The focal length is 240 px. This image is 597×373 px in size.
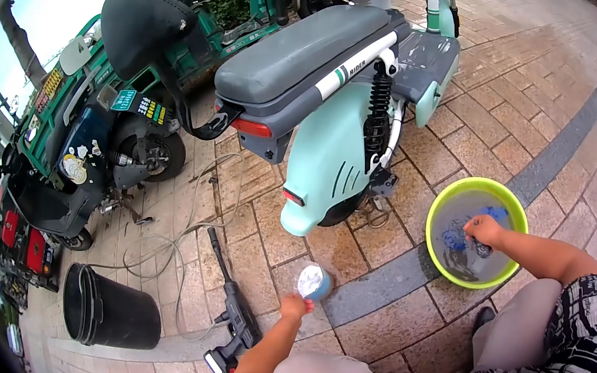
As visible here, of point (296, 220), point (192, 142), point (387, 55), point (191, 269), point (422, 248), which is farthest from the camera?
point (192, 142)

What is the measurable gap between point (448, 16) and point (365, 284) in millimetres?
1153

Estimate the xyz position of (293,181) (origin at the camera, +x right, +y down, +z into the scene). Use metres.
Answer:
(-0.010, -0.011, 0.500)

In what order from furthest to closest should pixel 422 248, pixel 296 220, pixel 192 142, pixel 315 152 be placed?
pixel 192 142 > pixel 422 248 > pixel 296 220 > pixel 315 152

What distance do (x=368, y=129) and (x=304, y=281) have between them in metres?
0.474

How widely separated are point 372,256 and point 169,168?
1140mm

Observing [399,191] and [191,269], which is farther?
[191,269]

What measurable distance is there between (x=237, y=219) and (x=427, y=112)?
81.0 cm

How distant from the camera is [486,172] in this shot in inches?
26.57

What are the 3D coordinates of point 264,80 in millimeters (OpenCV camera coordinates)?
(-42, -124, 260)

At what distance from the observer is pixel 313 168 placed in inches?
18.79

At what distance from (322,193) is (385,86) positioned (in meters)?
0.253

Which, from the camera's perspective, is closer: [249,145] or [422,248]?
[249,145]

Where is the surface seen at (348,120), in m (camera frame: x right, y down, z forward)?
(0.099, -0.130, 0.455)

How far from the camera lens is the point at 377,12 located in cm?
33.5

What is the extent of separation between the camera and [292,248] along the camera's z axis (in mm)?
825

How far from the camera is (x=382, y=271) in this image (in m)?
0.675

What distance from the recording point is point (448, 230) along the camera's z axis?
23.27 inches

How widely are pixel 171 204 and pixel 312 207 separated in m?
0.994

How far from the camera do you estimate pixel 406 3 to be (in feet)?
5.030

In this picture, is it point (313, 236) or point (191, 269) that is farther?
point (191, 269)

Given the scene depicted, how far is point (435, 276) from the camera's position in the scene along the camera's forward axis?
0.602 m

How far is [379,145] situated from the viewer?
50.3 cm
